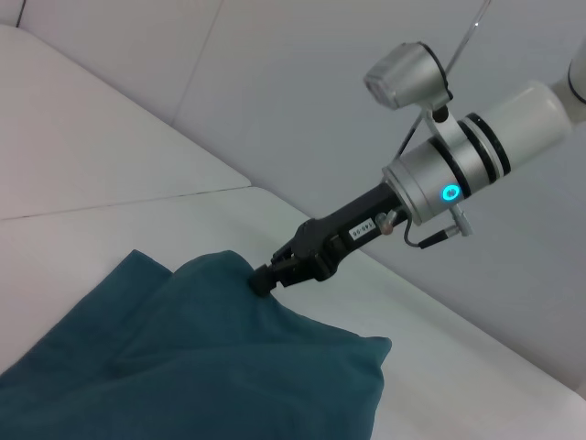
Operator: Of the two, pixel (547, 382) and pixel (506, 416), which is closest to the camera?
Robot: pixel (506, 416)
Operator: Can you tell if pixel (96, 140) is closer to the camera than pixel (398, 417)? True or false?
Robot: false
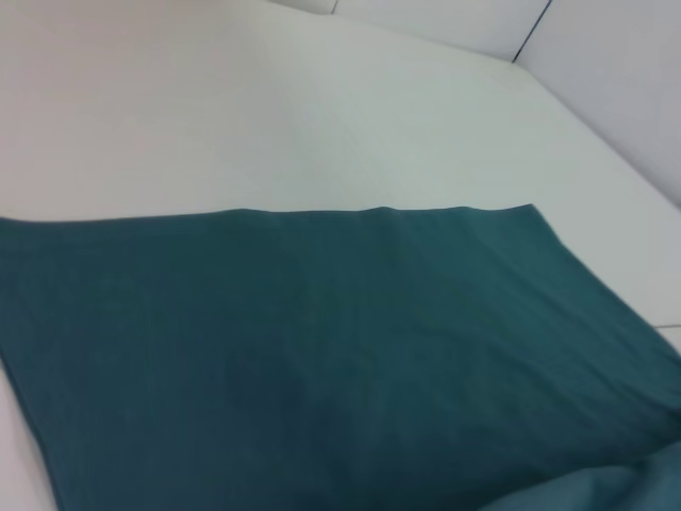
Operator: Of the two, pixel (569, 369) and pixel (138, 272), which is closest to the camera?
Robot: pixel (138, 272)
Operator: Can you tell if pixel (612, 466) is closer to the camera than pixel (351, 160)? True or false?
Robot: true
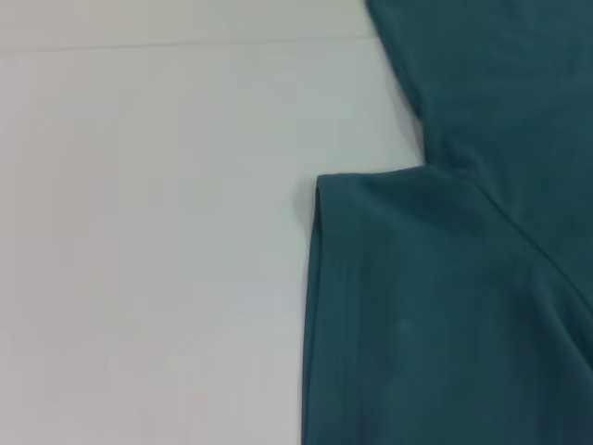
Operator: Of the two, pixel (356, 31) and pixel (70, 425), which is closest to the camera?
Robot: pixel (70, 425)
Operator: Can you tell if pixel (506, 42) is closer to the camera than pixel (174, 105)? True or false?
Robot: false
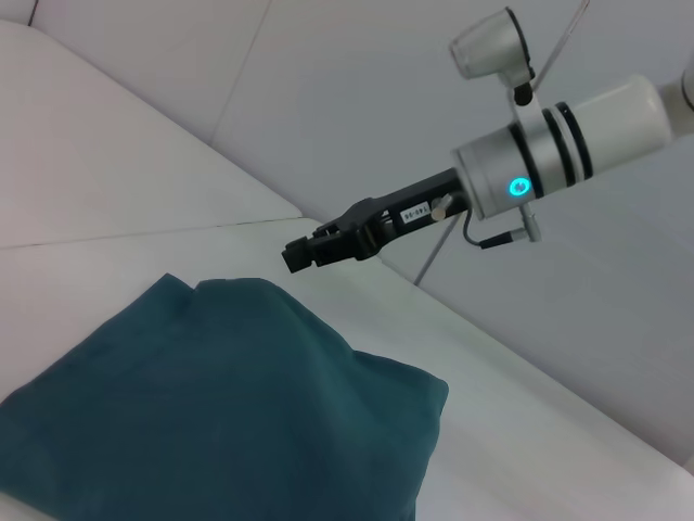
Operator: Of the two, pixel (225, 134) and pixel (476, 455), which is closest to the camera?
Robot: pixel (476, 455)
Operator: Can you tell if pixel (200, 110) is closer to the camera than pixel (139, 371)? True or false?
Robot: false
